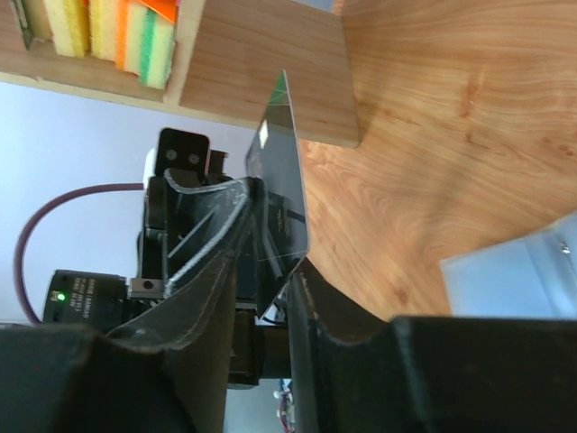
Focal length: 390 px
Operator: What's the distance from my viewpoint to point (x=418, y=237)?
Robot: 33.4 centimeters
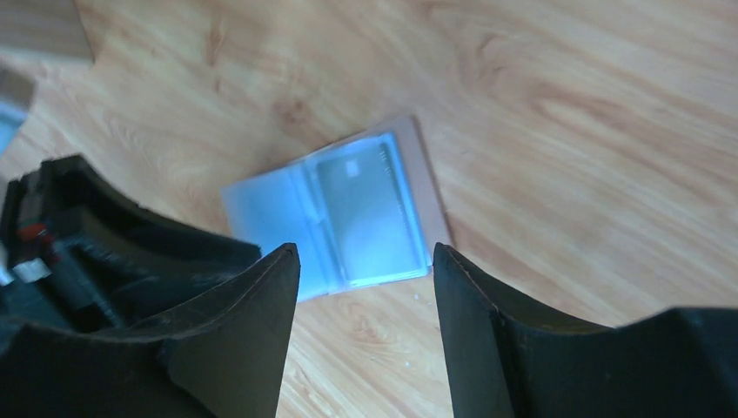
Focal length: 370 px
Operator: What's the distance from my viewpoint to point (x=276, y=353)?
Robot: 11.1 centimeters
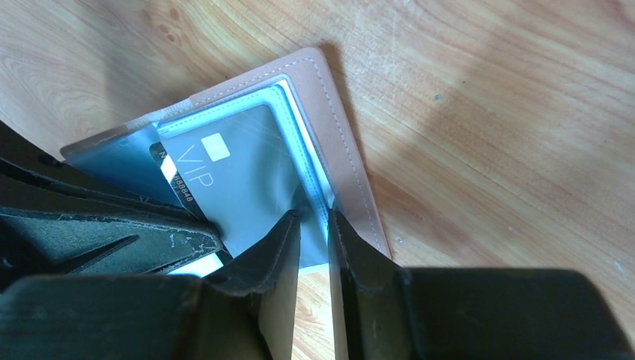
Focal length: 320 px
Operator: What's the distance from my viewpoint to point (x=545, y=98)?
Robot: 9.7 centimeters
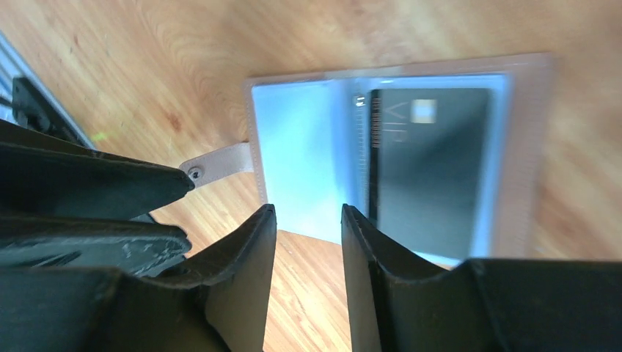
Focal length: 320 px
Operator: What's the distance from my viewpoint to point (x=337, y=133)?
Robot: 17.3 centimeters
